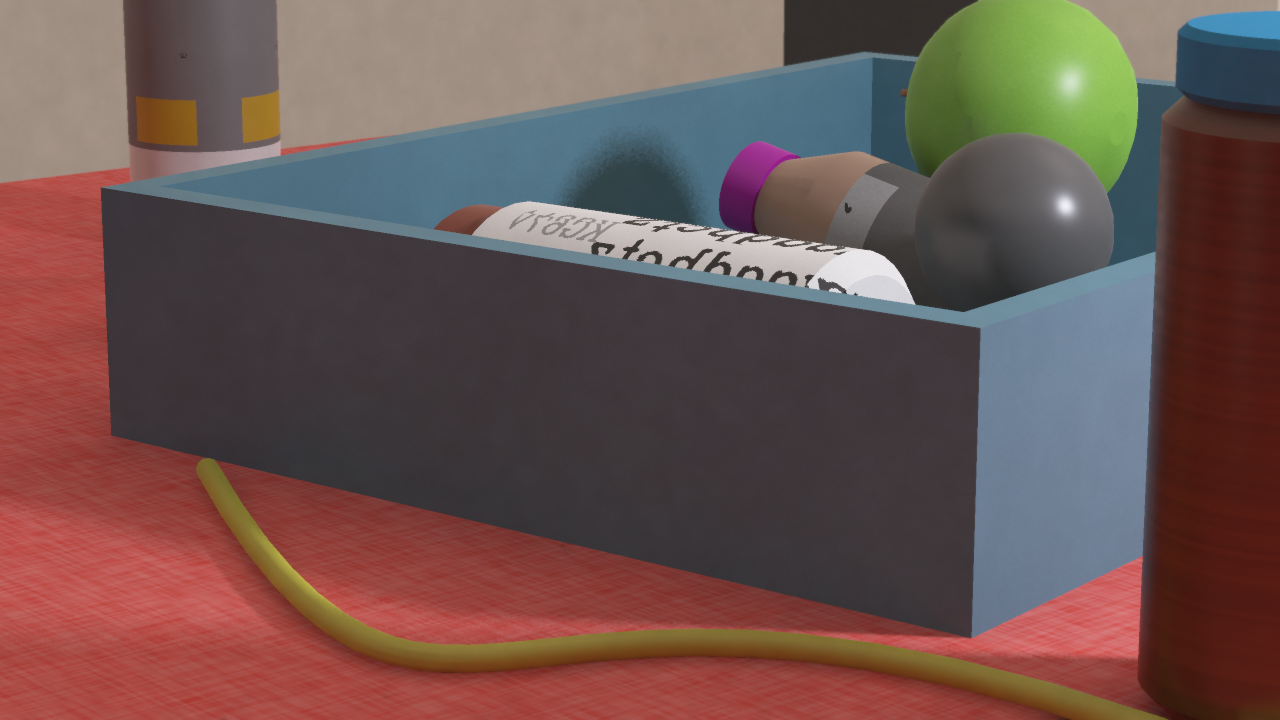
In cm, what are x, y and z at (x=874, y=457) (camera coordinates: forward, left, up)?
(68.6, -5.6, -2.3)

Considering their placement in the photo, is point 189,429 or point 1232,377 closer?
point 1232,377

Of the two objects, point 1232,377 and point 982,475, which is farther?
point 982,475

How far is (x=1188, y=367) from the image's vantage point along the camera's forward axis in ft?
1.96

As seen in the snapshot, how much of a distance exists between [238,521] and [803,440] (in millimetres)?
155

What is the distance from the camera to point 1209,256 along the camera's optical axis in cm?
58.7

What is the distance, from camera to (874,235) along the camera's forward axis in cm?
87.5

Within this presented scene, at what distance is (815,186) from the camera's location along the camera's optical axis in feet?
2.92

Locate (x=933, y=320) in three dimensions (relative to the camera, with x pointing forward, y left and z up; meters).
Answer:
(0.668, -0.068, 0.009)

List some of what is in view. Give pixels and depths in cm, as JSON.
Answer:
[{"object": "ball", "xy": [1010, 220], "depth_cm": 79.6}]

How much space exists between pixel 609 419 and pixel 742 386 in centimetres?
4.5

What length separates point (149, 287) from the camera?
0.83 meters

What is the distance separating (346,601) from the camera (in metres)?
0.70

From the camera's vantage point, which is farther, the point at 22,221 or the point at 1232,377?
the point at 22,221

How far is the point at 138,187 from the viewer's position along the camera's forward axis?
84.1 centimetres

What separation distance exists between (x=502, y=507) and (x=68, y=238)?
448 millimetres

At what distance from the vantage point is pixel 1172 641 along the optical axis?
61.1cm

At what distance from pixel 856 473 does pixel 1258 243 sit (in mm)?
142
